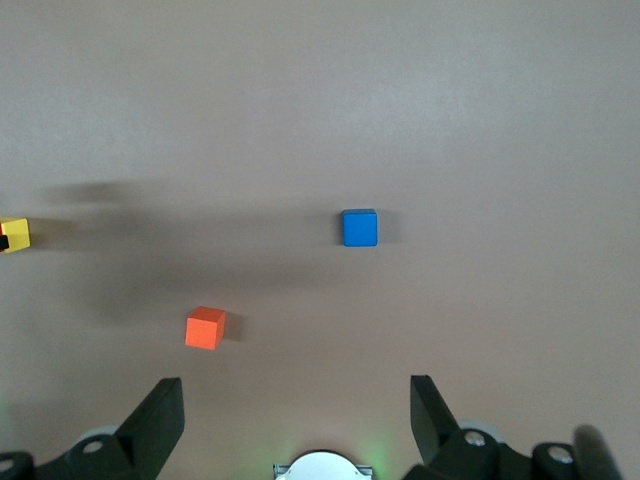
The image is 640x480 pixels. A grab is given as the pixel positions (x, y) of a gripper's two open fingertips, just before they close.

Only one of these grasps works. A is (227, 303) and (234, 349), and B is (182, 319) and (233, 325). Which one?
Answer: B

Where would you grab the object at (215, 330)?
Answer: [[185, 329], [230, 320]]

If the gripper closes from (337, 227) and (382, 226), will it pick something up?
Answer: Yes

